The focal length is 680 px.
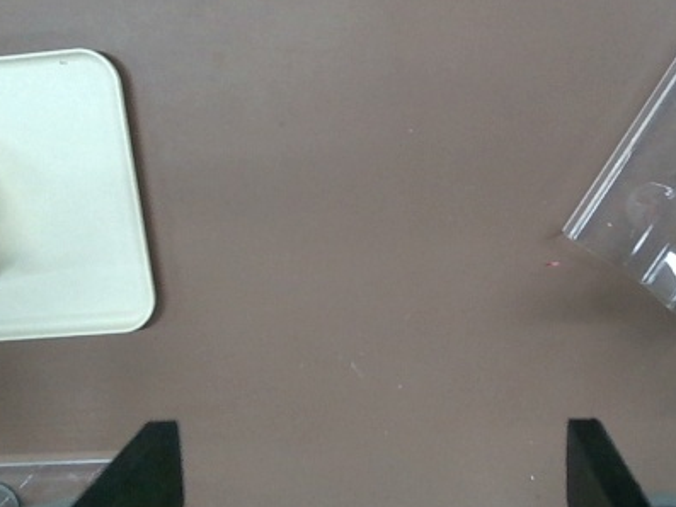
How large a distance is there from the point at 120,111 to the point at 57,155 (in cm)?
7.4

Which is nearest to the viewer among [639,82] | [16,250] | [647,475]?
[639,82]

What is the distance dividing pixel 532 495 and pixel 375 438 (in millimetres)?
158

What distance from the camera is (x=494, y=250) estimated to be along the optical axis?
0.59 meters

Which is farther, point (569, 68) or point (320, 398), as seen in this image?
point (320, 398)

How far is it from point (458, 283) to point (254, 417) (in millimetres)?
237

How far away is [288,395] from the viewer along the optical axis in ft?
2.18

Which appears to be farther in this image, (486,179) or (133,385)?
(133,385)

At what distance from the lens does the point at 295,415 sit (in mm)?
669

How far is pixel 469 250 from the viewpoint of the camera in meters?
0.60

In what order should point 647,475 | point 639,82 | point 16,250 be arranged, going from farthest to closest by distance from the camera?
point 16,250 → point 647,475 → point 639,82

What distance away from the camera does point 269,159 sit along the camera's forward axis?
0.61 meters

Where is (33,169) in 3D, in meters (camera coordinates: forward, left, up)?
(0.655, 0.276, 0.079)

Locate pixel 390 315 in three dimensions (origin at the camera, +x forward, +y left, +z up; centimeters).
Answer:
(62.7, -4.9, -5.7)

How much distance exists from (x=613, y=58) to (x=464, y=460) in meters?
0.39

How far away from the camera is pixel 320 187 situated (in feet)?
2.00

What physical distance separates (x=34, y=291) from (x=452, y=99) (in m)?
0.43

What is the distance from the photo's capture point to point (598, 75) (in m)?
0.54

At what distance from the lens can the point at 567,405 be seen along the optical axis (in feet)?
2.02

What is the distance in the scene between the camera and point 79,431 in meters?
0.72

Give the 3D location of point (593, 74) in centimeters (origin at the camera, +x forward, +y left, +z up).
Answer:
(54.2, -21.6, 15.2)

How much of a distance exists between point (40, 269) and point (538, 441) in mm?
492

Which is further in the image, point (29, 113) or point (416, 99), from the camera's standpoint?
point (29, 113)
